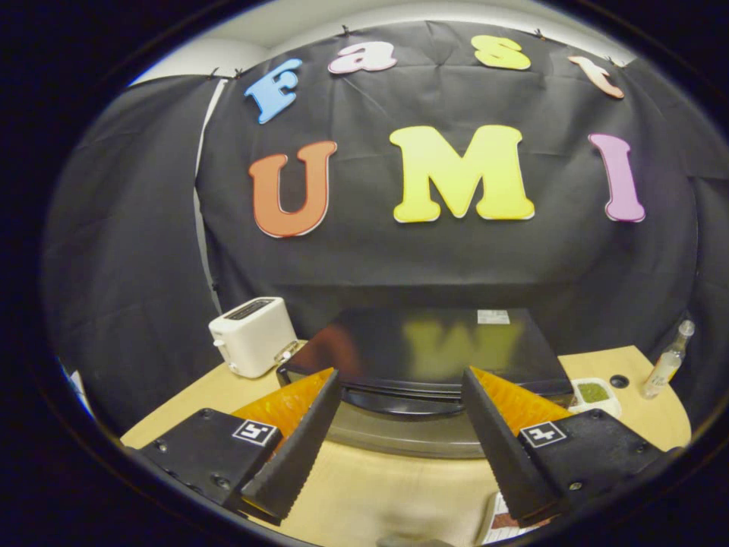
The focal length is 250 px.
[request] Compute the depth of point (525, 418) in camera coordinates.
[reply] 67 mm
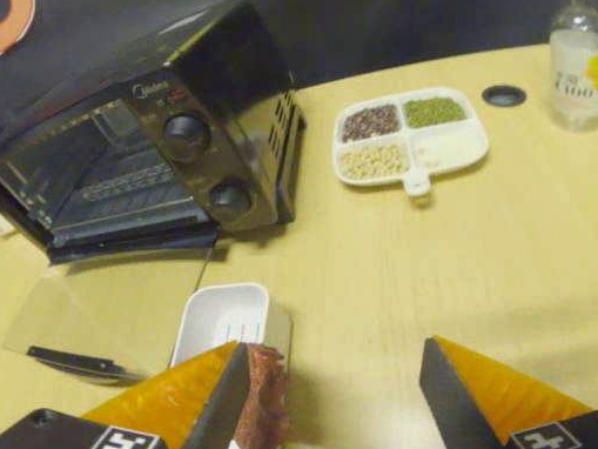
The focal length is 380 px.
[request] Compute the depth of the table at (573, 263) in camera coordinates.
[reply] 229 mm
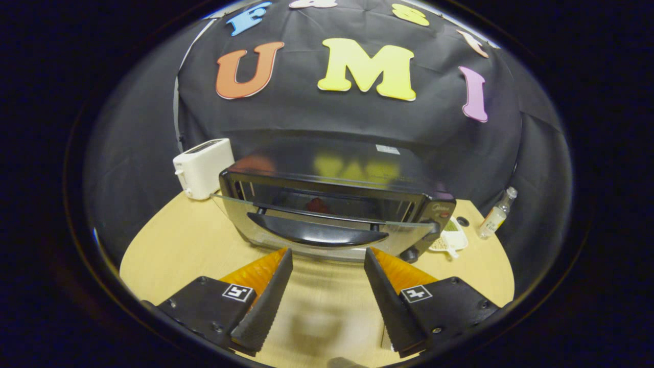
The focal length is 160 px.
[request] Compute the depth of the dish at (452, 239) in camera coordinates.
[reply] 320 mm
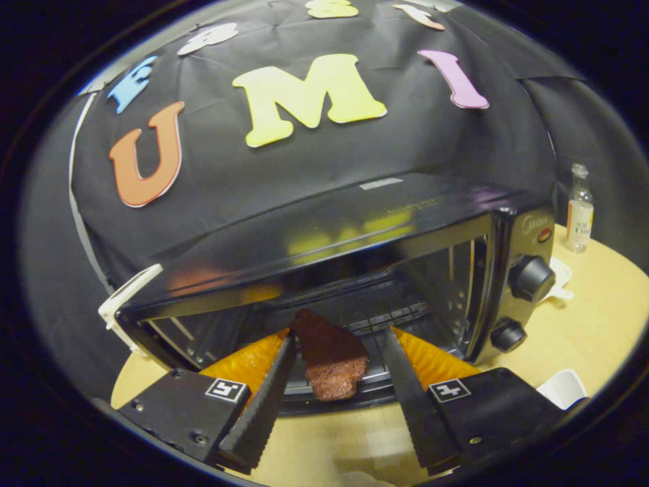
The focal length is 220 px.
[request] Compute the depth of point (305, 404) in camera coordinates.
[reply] 143 mm
